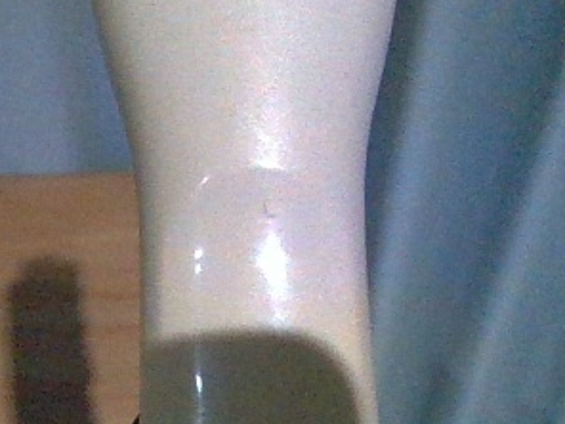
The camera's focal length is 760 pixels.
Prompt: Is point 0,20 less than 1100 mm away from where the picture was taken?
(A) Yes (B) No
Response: A

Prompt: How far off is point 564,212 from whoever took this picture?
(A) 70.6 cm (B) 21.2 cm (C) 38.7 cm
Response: A

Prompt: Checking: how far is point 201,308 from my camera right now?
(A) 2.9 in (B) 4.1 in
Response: A

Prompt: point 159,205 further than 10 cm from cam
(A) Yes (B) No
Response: B

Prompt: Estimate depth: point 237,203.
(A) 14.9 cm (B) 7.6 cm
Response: B

